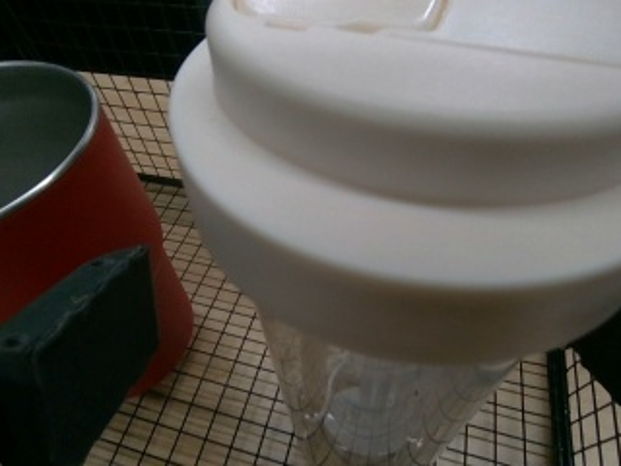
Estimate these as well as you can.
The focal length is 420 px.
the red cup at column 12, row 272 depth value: 113 millimetres
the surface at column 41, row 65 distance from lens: 145 millimetres
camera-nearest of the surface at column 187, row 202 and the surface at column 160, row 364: the surface at column 160, row 364
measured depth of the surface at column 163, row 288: 175 millimetres
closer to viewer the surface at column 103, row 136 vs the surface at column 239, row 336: the surface at column 103, row 136
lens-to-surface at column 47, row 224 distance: 112 millimetres
